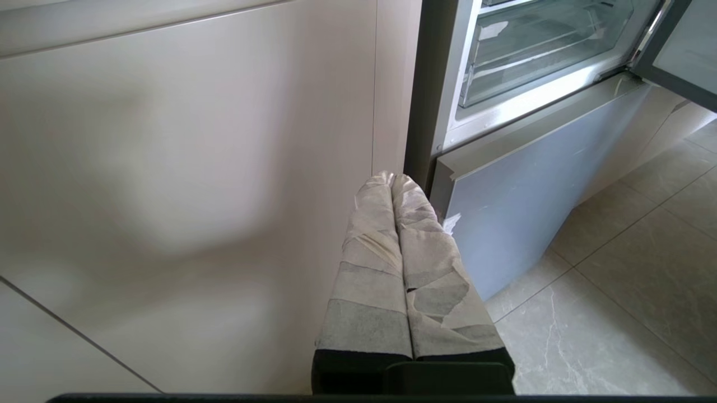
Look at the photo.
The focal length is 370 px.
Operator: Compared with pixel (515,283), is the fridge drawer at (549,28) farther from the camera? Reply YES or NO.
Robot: NO.
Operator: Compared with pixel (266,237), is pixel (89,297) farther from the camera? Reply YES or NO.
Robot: NO.
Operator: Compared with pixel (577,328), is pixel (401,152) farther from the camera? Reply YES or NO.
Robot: NO.
